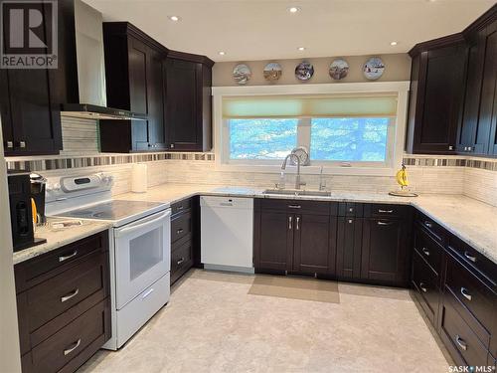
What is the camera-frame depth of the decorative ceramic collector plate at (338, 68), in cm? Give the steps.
Opposite edges: (338, 58), (338, 80)
Actual span across the line of sight: about 25.6 cm
Span in the image = 80 - 58 = 22 px
Focal length: about 310 px
Distance = focal length * actual span / span in the image = 310 * 25.6 / 22 = 360.7 cm
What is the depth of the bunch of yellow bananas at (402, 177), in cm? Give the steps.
Opposite edges: (402, 164), (406, 186)
Actual span across the line of sight: about 24.7 cm
Span in the image = sqrt((406 - 402)^2 + (186 - 164)^2) = 22 px
Distance = focal length * actual span / span in the image = 310 * 24.7 / 22 = 348.0 cm
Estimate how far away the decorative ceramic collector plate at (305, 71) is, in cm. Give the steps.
Opposite edges: (304, 60), (304, 81)
Actual span across the line of sight: about 24.9 cm
Span in the image = 81 - 60 = 21 px
Distance = focal length * actual span / span in the image = 310 * 24.9 / 21 = 367.6 cm
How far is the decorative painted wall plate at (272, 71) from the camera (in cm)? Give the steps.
Opposite edges: (272, 62), (272, 81)
Actual span across the line of sight: about 23.3 cm
Span in the image = 81 - 62 = 19 px
Distance = focal length * actual span / span in the image = 310 * 23.3 / 19 = 380.2 cm
